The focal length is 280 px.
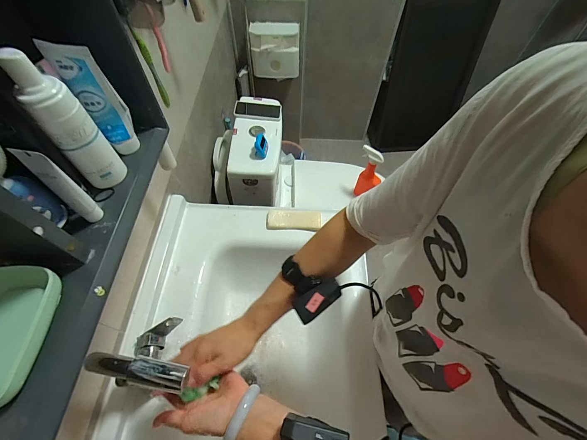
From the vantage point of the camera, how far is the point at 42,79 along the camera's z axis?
270mm

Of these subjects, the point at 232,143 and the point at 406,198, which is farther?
the point at 232,143

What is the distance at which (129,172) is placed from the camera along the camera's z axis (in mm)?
391

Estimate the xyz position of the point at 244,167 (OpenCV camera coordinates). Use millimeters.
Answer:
(-152, -164, 881)

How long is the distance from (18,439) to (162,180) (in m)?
0.510

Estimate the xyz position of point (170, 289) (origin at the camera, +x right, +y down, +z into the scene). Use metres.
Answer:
(-0.274, 0.154, 0.635)

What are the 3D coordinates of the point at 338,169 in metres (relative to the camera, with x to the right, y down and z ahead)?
(0.208, -0.235, 1.329)

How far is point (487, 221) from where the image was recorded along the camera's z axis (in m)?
0.249

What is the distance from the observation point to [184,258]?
686 mm

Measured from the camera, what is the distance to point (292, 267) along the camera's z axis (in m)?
0.417

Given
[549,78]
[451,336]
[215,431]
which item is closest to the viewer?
[549,78]

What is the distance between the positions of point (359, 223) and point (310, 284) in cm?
10.7

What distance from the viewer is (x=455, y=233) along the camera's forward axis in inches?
11.32

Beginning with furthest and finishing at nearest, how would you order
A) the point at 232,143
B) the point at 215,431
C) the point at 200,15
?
the point at 232,143 > the point at 200,15 > the point at 215,431

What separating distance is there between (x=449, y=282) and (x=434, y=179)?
0.113 meters

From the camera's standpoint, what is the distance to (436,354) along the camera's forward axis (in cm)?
36.1

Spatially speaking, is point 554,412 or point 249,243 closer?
point 554,412

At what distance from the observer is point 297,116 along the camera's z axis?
187.7 cm

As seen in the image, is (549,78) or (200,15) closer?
(549,78)

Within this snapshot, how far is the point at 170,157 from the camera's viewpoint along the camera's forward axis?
0.551 meters

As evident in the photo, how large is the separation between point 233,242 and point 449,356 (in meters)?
0.524

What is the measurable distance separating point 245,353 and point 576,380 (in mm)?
338

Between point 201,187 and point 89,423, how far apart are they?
0.701 metres
